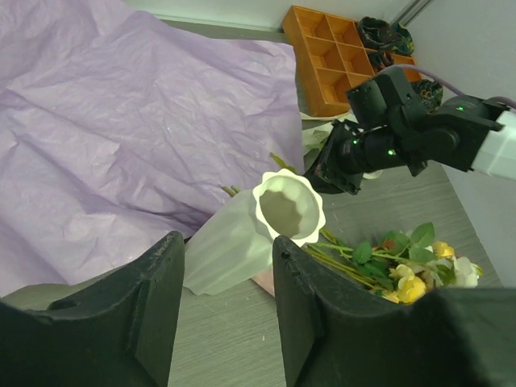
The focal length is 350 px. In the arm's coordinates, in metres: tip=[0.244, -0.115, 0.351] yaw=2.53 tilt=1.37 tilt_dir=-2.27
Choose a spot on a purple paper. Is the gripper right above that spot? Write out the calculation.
Purple paper: at (119, 113)
Spot straight below the gripper: (123, 328)
Gap right in the image ≈ -0.052 m
Gap up in the image ≈ 0.307 m
Image right, in the arm's axes = (cos(yaw), sin(yaw)) = (cos(2.53), sin(2.53)) = (-0.819, 0.574)
Image up, in the arm's axes = (-sin(yaw), cos(yaw)) = (-0.574, -0.819)
Move = gap right · image right + gap up · image up = -0.052 · (-0.819, 0.574) + 0.307 · (-0.574, -0.819) = (-0.134, -0.281) m
New position = tip + move = (0.244, -0.115) + (-0.134, -0.281) = (0.110, -0.396) m
Distance to move = √((-0.134)² + (-0.281)²) = 0.311 m
Lined up (within 0.02 m)? 0.311 ≥ 0.02, so no
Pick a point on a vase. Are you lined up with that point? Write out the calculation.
Vase: at (273, 210)
Spot straight below the gripper: (123, 328)
Gap right in the image ≈ 0.101 m
Gap up in the image ≈ 0.089 m
Image right, in the arm's axes = (cos(yaw), sin(yaw)) = (cos(2.53), sin(2.53)) = (-0.819, 0.574)
Image up, in the arm's axes = (-sin(yaw), cos(yaw)) = (-0.574, -0.819)
Move = gap right · image right + gap up · image up = 0.101 · (-0.819, 0.574) + 0.089 · (-0.574, -0.819) = (-0.134, -0.015) m
New position = tip + move = (0.244, -0.115) + (-0.134, -0.015) = (0.110, -0.130) m
Distance to move = √((-0.134)² + (-0.015)²) = 0.135 m
Lined up (within 0.02 m)? 0.135 ≥ 0.02, so no
